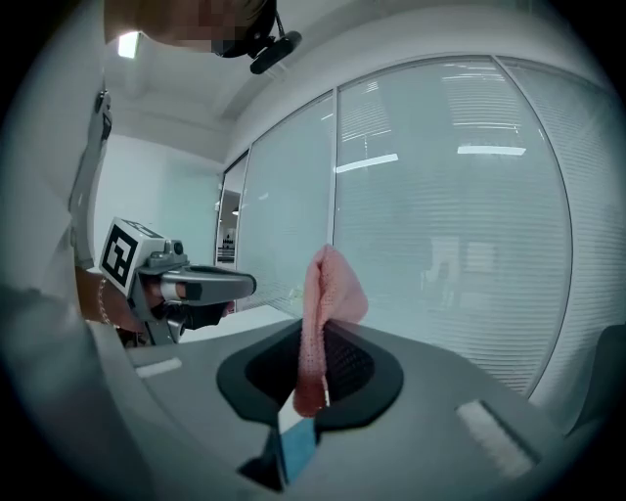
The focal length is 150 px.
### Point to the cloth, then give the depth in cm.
[326, 293], 11 cm

